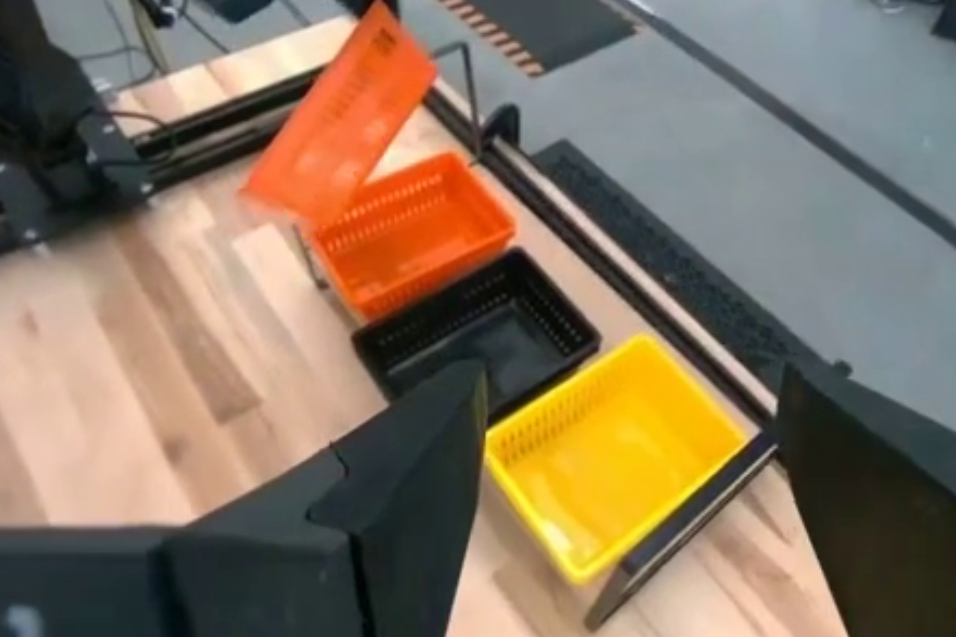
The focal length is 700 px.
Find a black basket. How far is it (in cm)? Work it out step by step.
Pixel: (501, 319)
Opposite edges: (388, 396), (566, 302)
Size in the image = sqrt((566 - 388)^2 + (396 - 302)^2) = 201 px
Physical size: about 16.5 cm
Distance from the camera = focal length * physical size / size in the image = 700 * 16.5 / 201 = 57.5 cm
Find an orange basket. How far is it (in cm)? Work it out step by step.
Pixel: (423, 226)
Opposite edges: (330, 276), (485, 188)
Size in the image = sqrt((485 - 330)^2 + (276 - 188)^2) = 178 px
Physical size: about 16.1 cm
Distance from the camera = focal length * physical size / size in the image = 700 * 16.1 / 178 = 63.3 cm
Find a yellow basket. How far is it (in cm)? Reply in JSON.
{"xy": [616, 443], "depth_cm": 54.5}
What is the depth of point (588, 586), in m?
0.534
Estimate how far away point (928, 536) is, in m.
0.068
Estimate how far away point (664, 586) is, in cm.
53.8
